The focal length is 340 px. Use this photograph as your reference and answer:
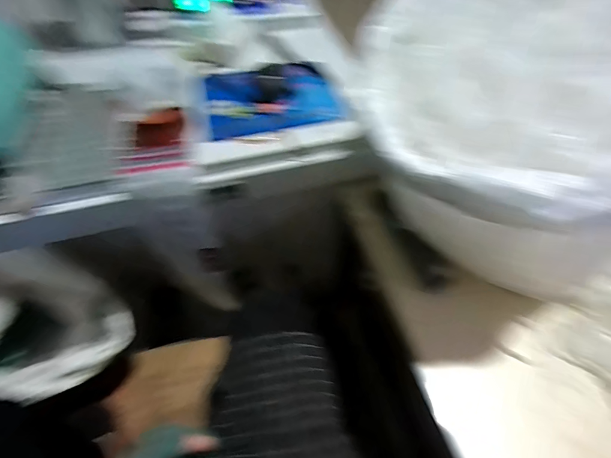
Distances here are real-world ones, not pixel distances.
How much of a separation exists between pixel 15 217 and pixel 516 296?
2.425ft

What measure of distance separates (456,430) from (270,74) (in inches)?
27.08

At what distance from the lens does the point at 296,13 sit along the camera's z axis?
80.3cm

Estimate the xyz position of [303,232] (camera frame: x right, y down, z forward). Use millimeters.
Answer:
(-2, 9, 789)

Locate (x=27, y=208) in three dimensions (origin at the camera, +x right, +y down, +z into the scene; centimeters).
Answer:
(-38.2, -2.8, 50.7)

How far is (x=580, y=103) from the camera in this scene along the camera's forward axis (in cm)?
27.2

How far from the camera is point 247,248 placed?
0.710 meters

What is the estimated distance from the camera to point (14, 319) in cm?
88.8

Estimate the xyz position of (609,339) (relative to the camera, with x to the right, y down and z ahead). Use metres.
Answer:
(0.429, 0.156, 0.448)

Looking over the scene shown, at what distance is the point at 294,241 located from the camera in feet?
2.565

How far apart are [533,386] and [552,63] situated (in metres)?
0.439

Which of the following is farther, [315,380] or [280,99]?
[280,99]

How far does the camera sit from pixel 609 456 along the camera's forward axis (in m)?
0.410

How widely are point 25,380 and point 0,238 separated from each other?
0.296m

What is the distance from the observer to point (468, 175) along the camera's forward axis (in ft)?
0.854

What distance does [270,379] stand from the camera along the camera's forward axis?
420 mm

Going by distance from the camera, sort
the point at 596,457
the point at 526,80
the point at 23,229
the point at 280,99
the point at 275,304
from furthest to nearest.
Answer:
the point at 275,304 > the point at 280,99 > the point at 23,229 > the point at 596,457 > the point at 526,80

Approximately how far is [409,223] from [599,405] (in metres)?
0.351

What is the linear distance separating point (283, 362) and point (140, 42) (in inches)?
26.43

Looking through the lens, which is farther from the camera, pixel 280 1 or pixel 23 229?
pixel 280 1

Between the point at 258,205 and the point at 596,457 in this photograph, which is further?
the point at 258,205

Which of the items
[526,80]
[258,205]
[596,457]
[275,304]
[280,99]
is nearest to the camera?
[526,80]

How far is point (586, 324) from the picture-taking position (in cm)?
46.9
